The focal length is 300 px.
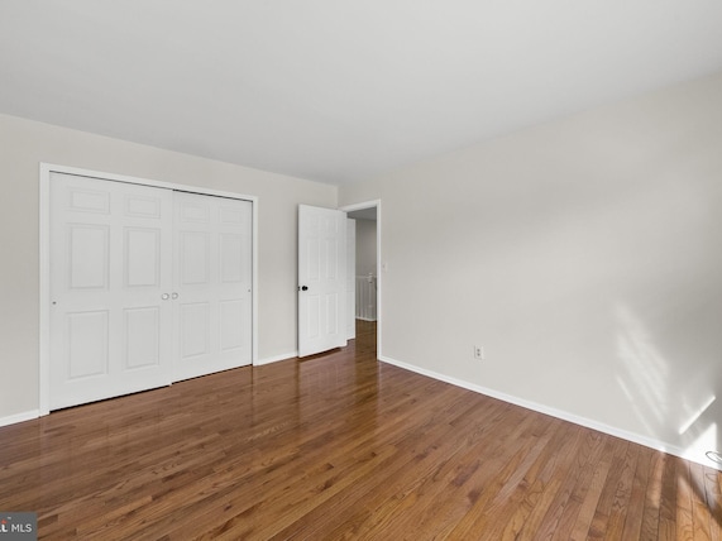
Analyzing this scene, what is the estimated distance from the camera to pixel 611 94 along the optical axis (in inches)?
85.6

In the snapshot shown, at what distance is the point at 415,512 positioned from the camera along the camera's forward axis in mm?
1562

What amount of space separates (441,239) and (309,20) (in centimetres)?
235

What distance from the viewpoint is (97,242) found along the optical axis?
108 inches

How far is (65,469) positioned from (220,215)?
8.31 feet

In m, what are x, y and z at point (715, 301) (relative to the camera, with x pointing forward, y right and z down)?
(1.95, 2.20, 0.19)

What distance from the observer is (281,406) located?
8.81ft

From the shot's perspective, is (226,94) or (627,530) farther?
(226,94)

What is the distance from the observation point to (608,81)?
2027 millimetres

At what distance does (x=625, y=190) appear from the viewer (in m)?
2.23

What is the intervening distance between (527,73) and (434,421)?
255 centimetres

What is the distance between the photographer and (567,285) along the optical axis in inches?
98.7

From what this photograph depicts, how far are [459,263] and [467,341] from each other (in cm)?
81

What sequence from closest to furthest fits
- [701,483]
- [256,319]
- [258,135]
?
[701,483]
[258,135]
[256,319]

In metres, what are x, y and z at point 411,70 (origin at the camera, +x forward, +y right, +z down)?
(1.88, 0.31, -1.23)

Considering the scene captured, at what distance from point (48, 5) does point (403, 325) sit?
3617 mm

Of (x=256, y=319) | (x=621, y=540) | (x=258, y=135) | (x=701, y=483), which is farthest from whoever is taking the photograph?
(x=256, y=319)

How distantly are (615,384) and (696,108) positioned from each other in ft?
6.31

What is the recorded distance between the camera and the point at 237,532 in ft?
4.63

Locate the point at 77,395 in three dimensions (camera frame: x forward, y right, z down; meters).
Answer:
(2.65, -2.52, 1.11)

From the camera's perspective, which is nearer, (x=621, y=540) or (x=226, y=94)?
(x=621, y=540)

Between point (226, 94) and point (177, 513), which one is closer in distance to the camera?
point (177, 513)

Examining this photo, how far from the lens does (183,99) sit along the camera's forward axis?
84.8 inches
